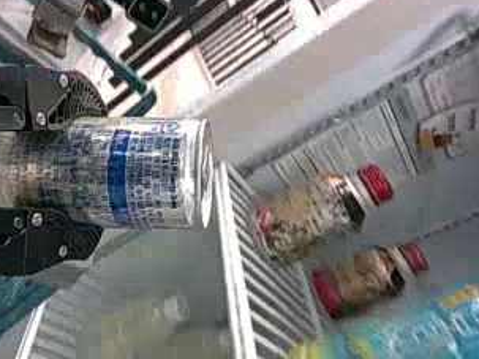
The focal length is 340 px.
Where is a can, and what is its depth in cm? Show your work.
Location: (119, 171)
Opposite edges: (69, 214), (71, 125)
Size in pixels = √((71 − 69)² + (214 − 125)²) = 89 px
Physical size ≈ 4.1 cm
Depth = focal length × physical size ÷ size in pixels = 340 × 4.1 ÷ 89 = 15.7 cm
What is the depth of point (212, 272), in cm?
51.6
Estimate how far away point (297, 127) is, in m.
0.371
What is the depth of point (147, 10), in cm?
47.1
